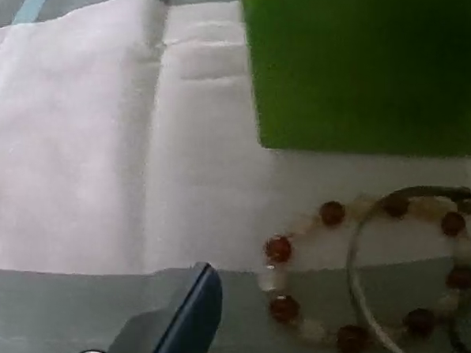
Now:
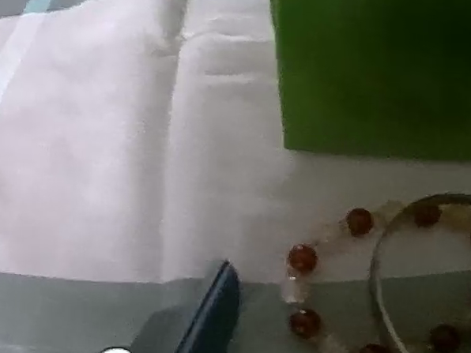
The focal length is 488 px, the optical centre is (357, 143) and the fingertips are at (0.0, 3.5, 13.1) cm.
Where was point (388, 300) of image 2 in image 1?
[365, 287]
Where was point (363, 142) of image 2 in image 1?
[337, 139]
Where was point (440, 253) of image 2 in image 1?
[412, 241]
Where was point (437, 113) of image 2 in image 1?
[409, 110]
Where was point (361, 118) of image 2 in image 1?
[335, 116]
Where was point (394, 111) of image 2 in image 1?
[367, 110]
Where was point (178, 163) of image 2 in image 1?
[163, 162]
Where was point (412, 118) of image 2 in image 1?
[381, 114]
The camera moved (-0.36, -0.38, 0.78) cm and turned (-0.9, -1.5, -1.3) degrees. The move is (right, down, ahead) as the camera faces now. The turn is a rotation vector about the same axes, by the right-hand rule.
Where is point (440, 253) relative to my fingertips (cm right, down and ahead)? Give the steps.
Match in image 1: (412, 241)
Lens distortion: small
With the camera's turn undone = (412, 241) rotated by (0.9, 1.5, 1.3) degrees = (423, 235)
Parallax in y = 235 − 253 = -18 px
Pixels from centre = 235 − 143 = 92 px
Depth = (focal length × move down − pixels from centre × move ahead) / parallax = (488 × (-0.38) − 92 × 0.78) / (-18) = (-185.44 − 71.76) / (-18) = -257.2 / (-18) = 14.3 cm
Right of the camera = (x − centre x) × depth / focal length = (440 − 357) × 14.3 / 488 = 2.4 cm
Down from the camera = (y − centre y) × depth / focal length = (253 − 143) × 14.3 / 488 = 3.2 cm
Offset = (right, down, depth) − fingertips = (2.4, 3.2, 14.3) − (0.0, 3.5, 13.1) = (2.4, -0.3, 1.2) cm
Between the fingers? maybe
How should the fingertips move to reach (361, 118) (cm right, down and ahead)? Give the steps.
Match in image 1: (335, 116)
Lens distortion: small
With the camera's turn undone = (335, 116) rotated by (0.9, 1.5, 1.3) degrees = (348, 108)
Parallax in x = 348 − 361 = -13 px
Pixels from centre = 348 − 357 = -9 px
Depth = (focal length × move right − pixels from centre × move ahead) / parallax = (488 × (-0.36) − (-9) × 0.78) / (-13) = (-175.68 − (-7.02)) / (-13) = -168.66 / (-13) = 13.0 cm
Right of the camera = (x − centre x) × depth / focal length = (361 − 357) × 13.0 / 488 = 0.1 cm
Down from the camera = (y − centre y) × depth / focal length = (118 − 143) × 13.0 / 488 = -0.7 cm
Offset = (right, down, depth) − fingertips = (0.1, -0.7, 13.0) − (0.0, 3.5, 13.1) = (0.1, -4.2, -0.1) cm
Between the fingers? no
